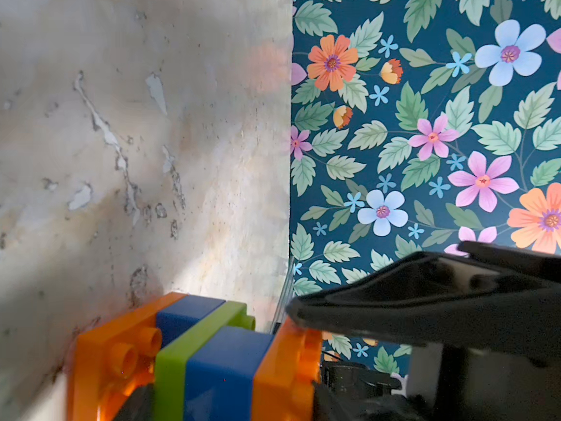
| farther from lens, pixel <167, 406> or pixel <461, 108> | pixel <461, 108> |
| the block at <213, 377> depth value | 8.3 cm |
| depth of pixel <420, 28> | 60.2 cm |
| pixel <399, 30> distance from viewpoint | 60.8 cm |
| pixel <418, 59> camera range | 61.6 cm |
